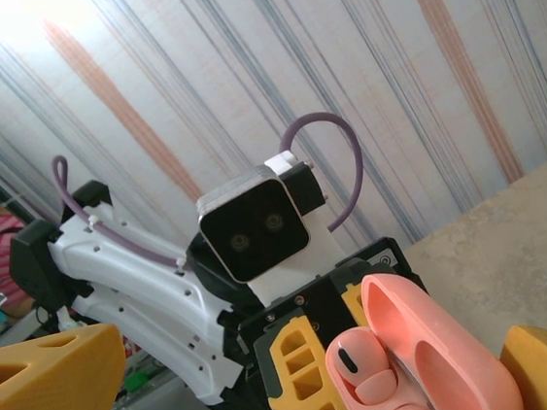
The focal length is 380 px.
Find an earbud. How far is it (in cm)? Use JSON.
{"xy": [361, 361], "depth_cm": 10.8}
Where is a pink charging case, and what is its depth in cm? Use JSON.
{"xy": [448, 376], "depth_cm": 9.1}
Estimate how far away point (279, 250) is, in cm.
17.9
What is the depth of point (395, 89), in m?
0.675
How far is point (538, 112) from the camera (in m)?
0.704
